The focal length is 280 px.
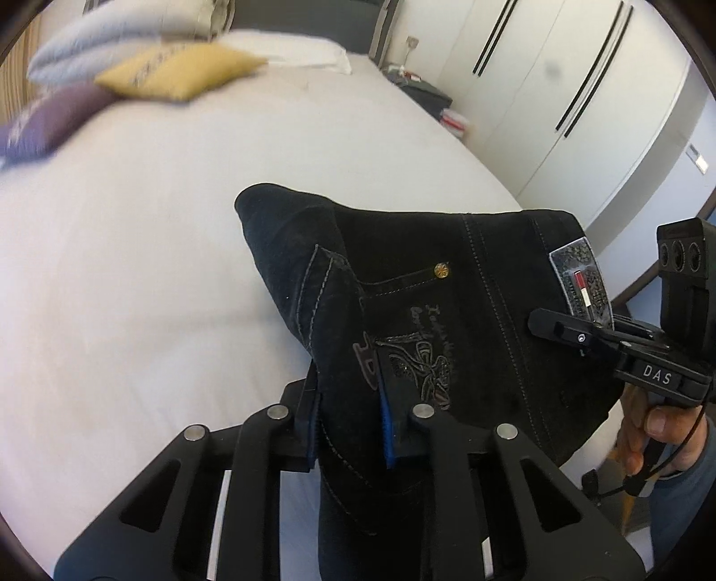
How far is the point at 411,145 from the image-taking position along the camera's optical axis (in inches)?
20.84

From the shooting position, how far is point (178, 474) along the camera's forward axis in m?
0.047

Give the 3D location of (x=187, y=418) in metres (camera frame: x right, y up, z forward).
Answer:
(-0.117, -0.093, 0.159)

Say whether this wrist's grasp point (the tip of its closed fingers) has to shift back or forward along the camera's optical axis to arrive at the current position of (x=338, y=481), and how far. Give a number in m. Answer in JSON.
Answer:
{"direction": "back", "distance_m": 0.046}

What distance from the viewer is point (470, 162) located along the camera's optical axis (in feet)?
1.901

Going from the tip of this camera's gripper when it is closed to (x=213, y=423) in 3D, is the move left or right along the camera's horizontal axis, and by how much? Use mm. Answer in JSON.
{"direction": "left", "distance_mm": 97}

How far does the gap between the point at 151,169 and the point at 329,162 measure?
0.896 ft

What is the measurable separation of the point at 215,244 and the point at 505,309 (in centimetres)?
26.0

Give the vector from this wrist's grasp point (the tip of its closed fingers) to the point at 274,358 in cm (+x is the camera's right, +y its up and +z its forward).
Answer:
(-5.9, -1.9, 7.7)

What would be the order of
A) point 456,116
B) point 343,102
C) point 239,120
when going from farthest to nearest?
point 456,116 → point 343,102 → point 239,120

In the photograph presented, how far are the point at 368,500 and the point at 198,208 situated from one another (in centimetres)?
31.4

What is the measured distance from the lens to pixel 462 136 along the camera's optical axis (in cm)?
150.1

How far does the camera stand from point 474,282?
0.568 feet

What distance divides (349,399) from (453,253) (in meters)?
0.128

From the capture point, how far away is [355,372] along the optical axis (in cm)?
10.5

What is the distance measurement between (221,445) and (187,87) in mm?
705

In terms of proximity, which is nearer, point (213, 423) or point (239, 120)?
point (213, 423)

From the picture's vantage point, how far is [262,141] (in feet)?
1.278

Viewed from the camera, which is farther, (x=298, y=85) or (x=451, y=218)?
(x=298, y=85)

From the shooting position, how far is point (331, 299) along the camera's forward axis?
119mm

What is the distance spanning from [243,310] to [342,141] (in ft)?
1.232

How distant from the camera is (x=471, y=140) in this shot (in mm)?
1441

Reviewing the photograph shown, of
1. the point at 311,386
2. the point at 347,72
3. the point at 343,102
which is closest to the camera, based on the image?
the point at 311,386

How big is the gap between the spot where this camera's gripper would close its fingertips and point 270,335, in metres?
0.108

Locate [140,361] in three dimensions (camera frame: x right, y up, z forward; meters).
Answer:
(-0.166, -0.057, 0.168)

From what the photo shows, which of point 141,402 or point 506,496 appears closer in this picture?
point 506,496

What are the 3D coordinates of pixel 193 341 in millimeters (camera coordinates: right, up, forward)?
(-125, -41, 193)
